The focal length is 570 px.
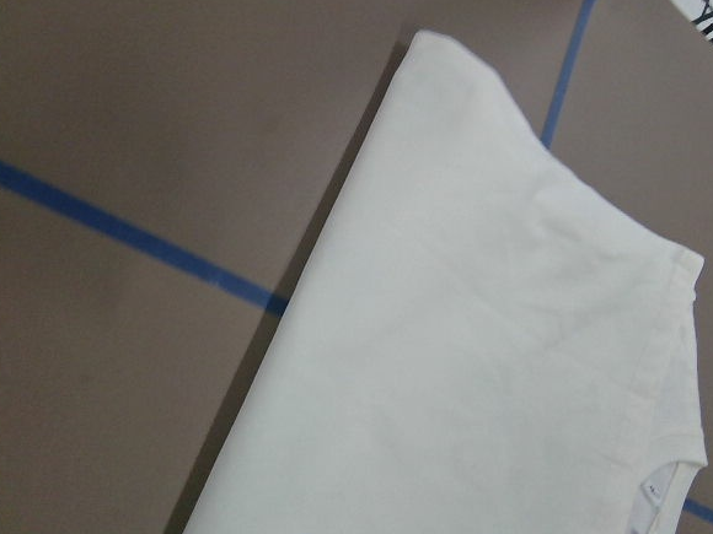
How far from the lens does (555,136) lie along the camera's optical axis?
1.319 ft

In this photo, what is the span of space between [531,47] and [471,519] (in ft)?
1.028

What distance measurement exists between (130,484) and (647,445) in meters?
0.347

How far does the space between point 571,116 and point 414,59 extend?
0.137m

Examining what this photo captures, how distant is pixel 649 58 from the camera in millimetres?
467

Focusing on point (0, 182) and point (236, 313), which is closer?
point (0, 182)

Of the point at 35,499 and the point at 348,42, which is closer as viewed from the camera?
the point at 35,499

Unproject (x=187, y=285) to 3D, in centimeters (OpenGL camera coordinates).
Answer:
(-7.9, -0.9, -26.8)

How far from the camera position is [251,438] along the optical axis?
27.3cm

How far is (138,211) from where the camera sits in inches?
10.29

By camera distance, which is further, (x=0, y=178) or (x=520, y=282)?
(x=520, y=282)

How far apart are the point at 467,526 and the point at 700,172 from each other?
35.9cm

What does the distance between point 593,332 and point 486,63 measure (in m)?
0.198

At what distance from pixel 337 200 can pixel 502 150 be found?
130mm

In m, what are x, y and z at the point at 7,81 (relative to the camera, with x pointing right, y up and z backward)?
(-0.148, 0.079, -0.242)

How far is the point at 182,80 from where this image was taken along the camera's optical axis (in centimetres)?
27.8

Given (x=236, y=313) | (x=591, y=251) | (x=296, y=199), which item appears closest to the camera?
(x=236, y=313)

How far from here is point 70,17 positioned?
256mm

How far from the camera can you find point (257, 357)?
0.923 feet

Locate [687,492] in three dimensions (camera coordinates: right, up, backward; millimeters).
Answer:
(250, -171, -431)

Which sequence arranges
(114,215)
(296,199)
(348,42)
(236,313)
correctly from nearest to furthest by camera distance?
(114,215) < (236,313) < (296,199) < (348,42)

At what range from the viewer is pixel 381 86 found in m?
0.335

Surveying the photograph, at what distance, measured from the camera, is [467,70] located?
368 millimetres
